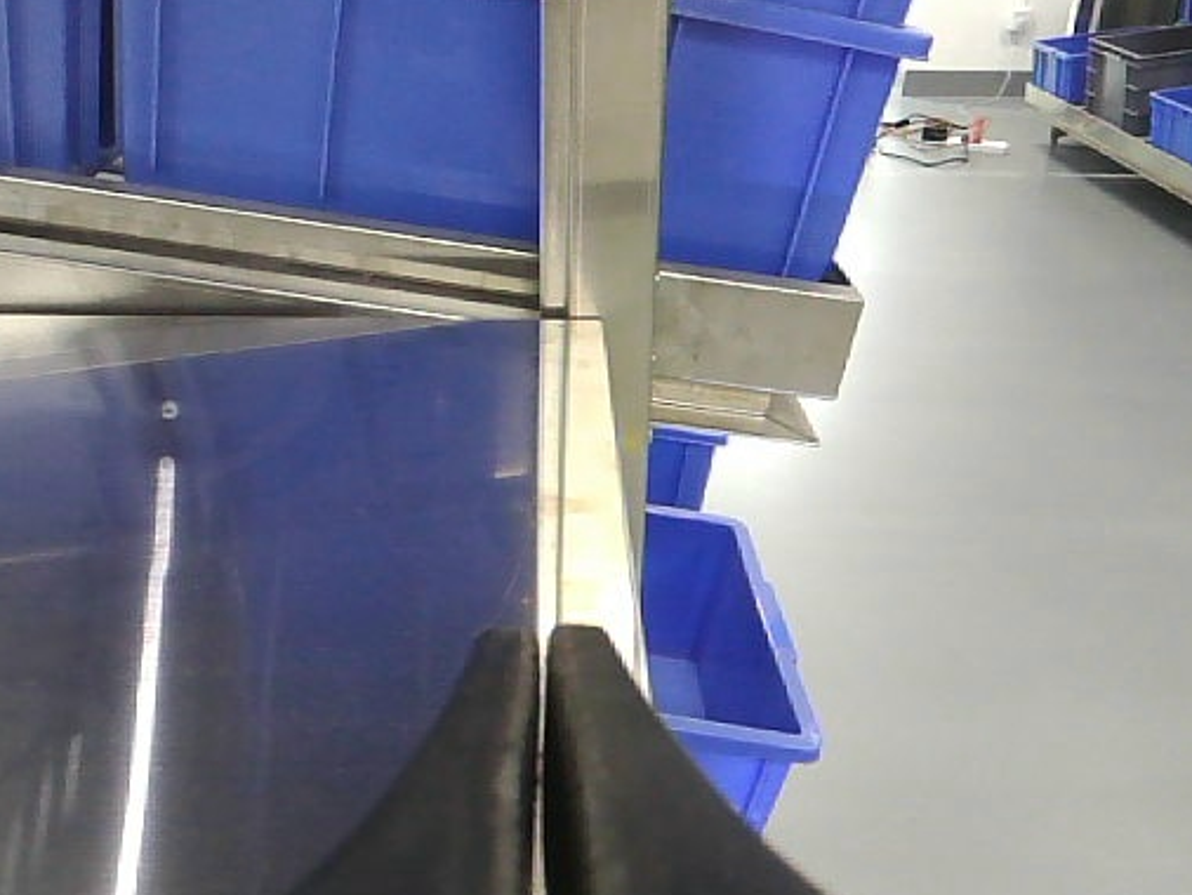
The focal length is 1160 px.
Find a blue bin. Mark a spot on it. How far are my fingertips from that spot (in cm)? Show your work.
Where the fingertips would meet: at (537, 713), depth ≈ 12.0 cm
Blue bin: at (731, 695), depth ≈ 115.5 cm
Ahead = object depth - fingertip depth = 115.5 - 12.0 = 103.5 cm
Right of the fingertips ≈ 19.3 cm
Down from the fingertips ≈ 24.1 cm
Straight-line distance = √(ahead² + right² + down²) = √(103.5² + 19.3² + 24.1²) = 108.0 cm
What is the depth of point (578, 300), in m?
0.633
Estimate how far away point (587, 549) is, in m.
0.425
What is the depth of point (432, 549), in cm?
42.1
